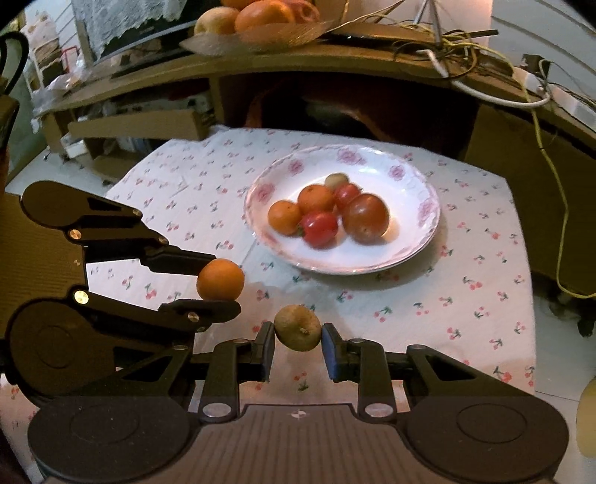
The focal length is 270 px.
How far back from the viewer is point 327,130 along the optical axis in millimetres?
455

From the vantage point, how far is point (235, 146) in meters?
0.390

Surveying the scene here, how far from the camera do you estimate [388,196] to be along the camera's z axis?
0.275 metres

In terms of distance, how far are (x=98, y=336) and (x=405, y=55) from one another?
0.441 metres

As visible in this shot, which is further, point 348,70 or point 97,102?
point 97,102

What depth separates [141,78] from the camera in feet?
1.183

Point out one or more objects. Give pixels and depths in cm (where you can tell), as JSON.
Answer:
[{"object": "white floral plate", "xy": [409, 238]}, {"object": "small brown-green fruit", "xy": [298, 328], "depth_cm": 13.7}]

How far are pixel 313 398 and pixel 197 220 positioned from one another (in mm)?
224

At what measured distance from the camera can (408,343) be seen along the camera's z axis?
187 mm

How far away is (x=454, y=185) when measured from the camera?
0.954ft

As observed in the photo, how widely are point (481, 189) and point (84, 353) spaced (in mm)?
394

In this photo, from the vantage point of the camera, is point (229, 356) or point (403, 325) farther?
point (403, 325)

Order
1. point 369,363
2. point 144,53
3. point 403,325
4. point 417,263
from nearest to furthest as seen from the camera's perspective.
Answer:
point 369,363 < point 403,325 < point 417,263 < point 144,53

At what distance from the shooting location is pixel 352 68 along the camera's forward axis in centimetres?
28.3

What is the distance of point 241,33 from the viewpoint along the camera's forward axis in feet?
0.851

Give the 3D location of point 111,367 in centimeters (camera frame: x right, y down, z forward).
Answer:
(-7.2, 4.0, 8.2)

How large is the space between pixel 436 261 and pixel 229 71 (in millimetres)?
383

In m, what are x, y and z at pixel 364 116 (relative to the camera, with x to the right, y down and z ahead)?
(0.098, -0.222, 0.369)
